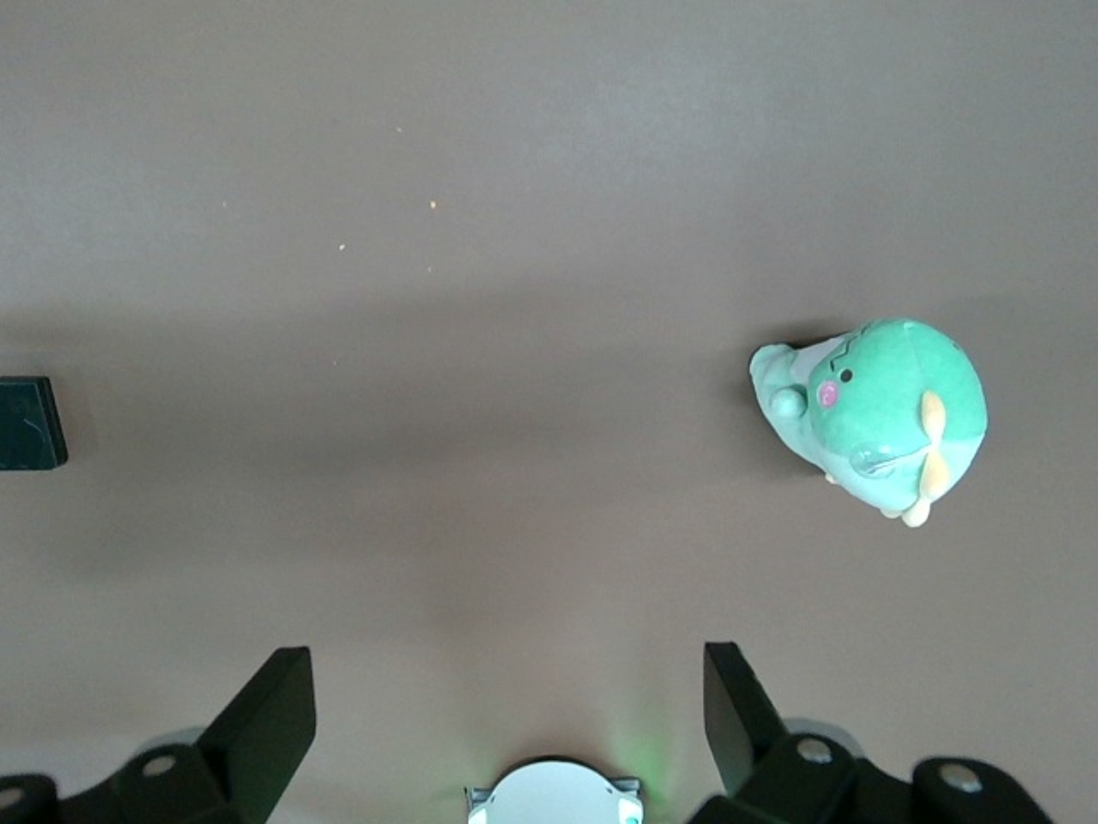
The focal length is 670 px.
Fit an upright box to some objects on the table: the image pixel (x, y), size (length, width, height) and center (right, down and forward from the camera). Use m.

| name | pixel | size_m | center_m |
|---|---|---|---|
| green plush toy | [892, 412] | [0.113, 0.093, 0.180] | [0.212, -0.017, 0.468] |

